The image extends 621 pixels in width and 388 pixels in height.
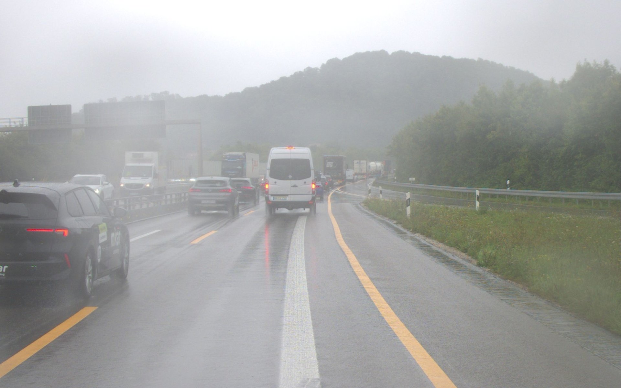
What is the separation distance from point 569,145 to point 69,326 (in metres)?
59.2

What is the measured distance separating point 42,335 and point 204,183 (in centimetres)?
3009

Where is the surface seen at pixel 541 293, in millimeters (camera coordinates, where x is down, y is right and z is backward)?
(1368, 3091, -14705)

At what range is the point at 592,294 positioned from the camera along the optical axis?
526 inches

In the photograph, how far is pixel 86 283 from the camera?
1267 cm

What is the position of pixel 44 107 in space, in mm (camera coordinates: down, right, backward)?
(-910, -2924, -12267)

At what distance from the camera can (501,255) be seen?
19.5 metres

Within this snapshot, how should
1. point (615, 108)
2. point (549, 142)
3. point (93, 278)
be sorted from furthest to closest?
point (549, 142) → point (615, 108) → point (93, 278)

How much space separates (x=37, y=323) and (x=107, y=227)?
1.29 meters

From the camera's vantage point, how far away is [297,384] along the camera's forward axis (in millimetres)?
8012

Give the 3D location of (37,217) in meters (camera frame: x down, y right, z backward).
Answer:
(0.30, -2.99, -12.22)

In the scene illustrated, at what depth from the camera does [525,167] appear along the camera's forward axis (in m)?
75.5

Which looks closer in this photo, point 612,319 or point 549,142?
point 612,319

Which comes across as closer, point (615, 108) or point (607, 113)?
point (615, 108)

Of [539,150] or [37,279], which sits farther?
[539,150]

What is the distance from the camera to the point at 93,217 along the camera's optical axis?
12598 mm

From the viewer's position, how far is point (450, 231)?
2760 centimetres

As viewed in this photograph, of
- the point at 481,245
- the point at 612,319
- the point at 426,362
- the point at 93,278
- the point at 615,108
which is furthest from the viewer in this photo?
the point at 615,108

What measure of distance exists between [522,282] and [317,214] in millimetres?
25406

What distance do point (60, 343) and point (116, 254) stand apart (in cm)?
239

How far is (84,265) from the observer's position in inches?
491

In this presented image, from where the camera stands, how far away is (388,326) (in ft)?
38.6

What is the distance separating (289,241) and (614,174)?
2467 cm
